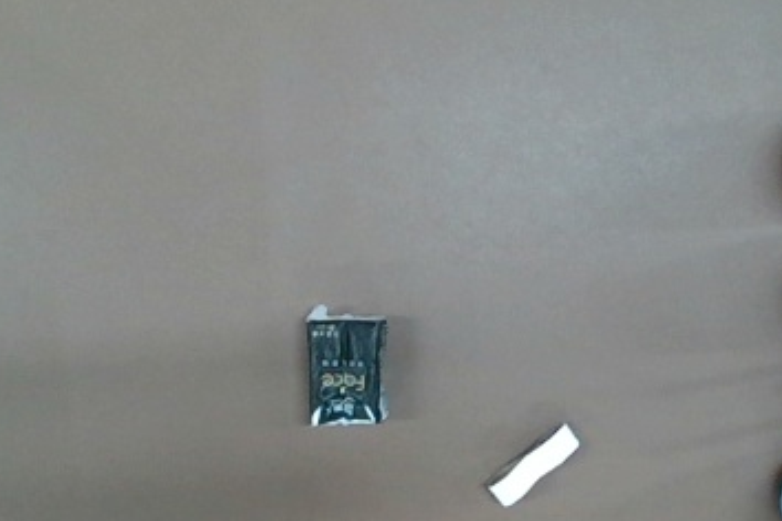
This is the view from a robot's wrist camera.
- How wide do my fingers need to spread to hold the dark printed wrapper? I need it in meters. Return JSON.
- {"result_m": 0.048}
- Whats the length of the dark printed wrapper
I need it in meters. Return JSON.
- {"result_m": 0.071}
